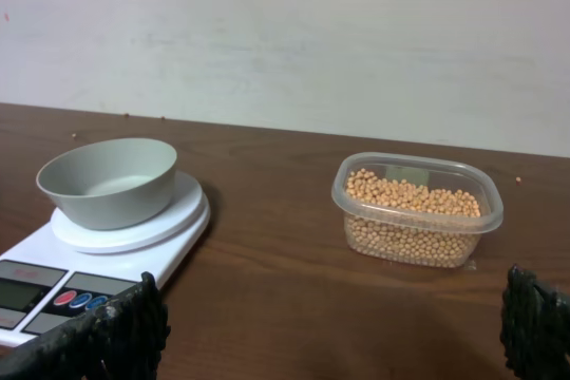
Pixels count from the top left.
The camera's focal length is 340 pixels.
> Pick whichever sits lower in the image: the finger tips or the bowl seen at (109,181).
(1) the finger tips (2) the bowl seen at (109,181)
(1) the finger tips
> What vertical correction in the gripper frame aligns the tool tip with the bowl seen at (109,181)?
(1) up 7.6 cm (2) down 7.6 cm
(2) down 7.6 cm
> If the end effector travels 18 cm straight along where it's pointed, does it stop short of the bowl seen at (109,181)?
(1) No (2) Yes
(2) Yes
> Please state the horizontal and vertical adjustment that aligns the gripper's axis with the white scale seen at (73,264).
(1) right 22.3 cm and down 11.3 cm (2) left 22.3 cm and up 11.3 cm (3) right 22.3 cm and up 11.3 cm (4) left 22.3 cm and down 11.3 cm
(4) left 22.3 cm and down 11.3 cm
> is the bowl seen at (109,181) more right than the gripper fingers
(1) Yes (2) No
(2) No
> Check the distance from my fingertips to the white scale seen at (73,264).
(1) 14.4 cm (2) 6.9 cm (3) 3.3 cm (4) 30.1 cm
(4) 30.1 cm
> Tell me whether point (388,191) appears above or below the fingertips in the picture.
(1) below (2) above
(2) above
